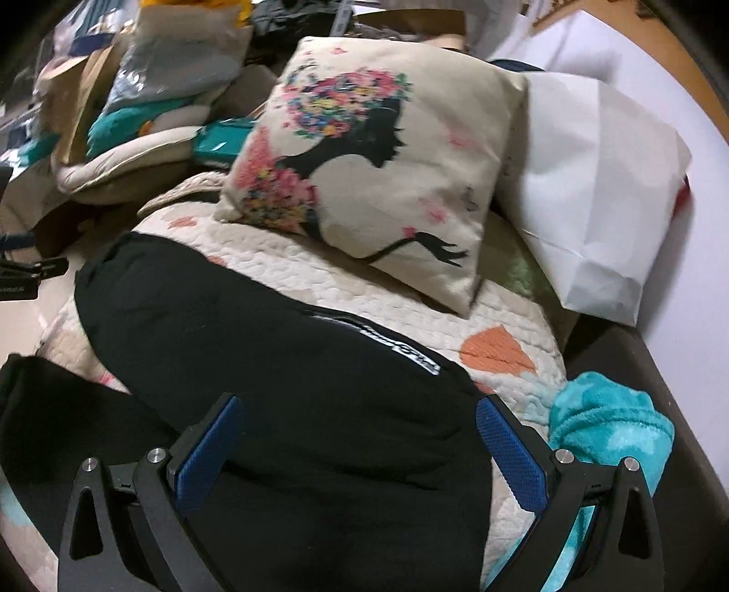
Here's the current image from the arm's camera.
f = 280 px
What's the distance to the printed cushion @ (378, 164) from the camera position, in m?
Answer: About 0.273m
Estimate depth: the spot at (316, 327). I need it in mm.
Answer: About 251mm
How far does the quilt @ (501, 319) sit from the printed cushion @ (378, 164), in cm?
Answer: About 24.6cm
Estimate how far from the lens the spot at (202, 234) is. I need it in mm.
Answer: About 329mm
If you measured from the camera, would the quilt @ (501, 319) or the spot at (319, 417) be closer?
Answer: The spot at (319, 417)
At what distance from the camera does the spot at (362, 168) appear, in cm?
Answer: About 27.6cm
